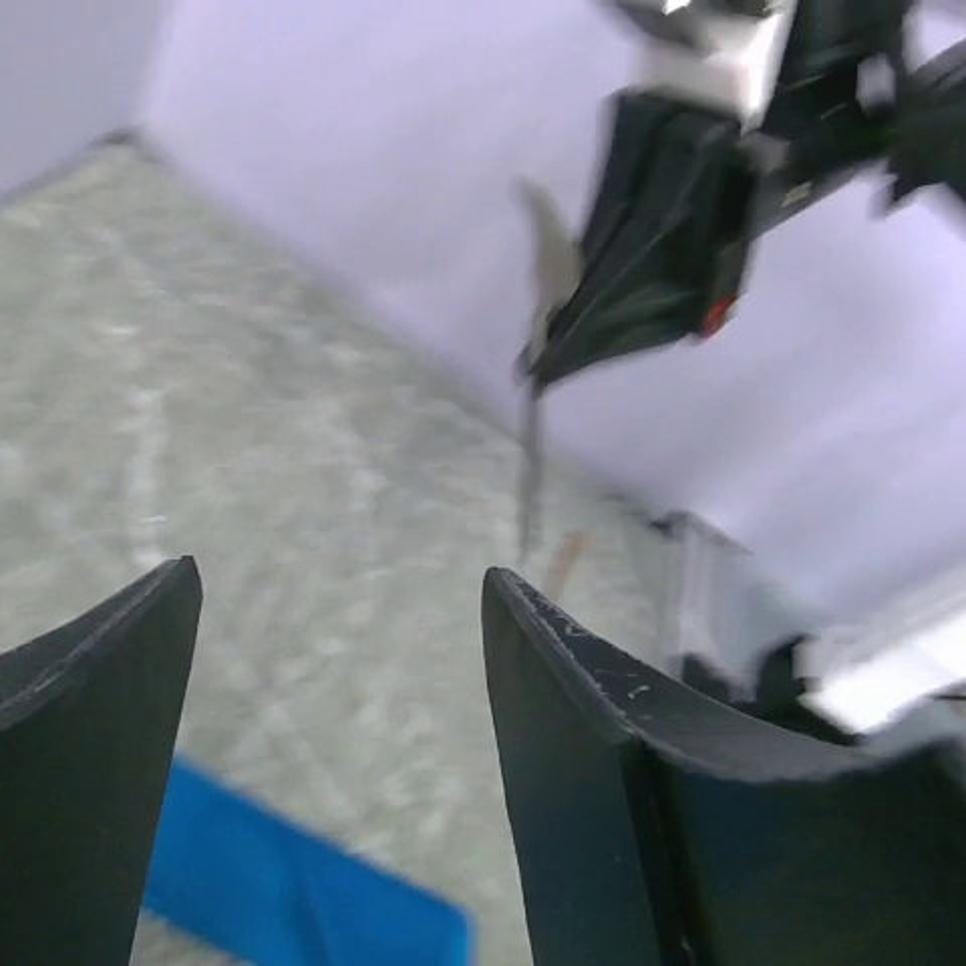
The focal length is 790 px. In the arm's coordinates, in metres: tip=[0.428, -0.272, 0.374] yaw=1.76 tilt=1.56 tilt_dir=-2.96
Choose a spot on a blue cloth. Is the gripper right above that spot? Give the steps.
Blue cloth: pixel (242, 880)
Spot straight below the gripper: (56, 912)
Gap right in the image ≈ 0.093 m
Gap up in the image ≈ 0.023 m
Image right, in the arm's axes = (cos(yaw), sin(yaw)) = (cos(1.76), sin(1.76)) = (-0.188, 0.982)
Image up, in the arm's axes = (-sin(yaw), cos(yaw)) = (-0.982, -0.188)
Move = gap right × image right + gap up × image up = 0.093 × (-0.188, 0.982) + 0.023 × (-0.982, -0.188) = (-0.040, 0.087) m
New position = tip + move = (0.428, -0.272) + (-0.040, 0.087) = (0.388, -0.185) m
Length of the move = √((-0.040)² + 0.087²) = 0.096 m
Lined up (within 0.02 m)? 0.096 ≥ 0.02, so no
